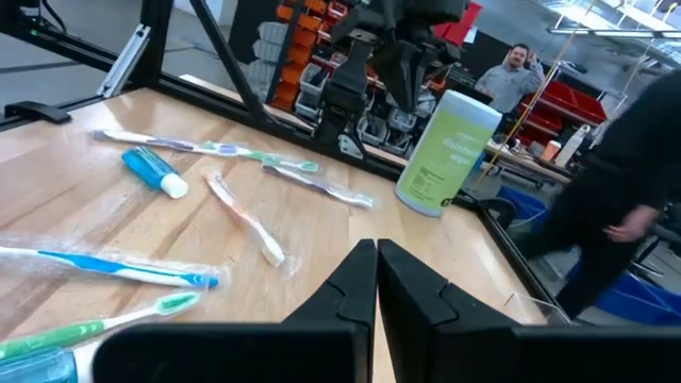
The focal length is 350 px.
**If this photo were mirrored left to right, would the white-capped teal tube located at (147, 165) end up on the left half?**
no

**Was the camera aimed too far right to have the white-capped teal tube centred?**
yes

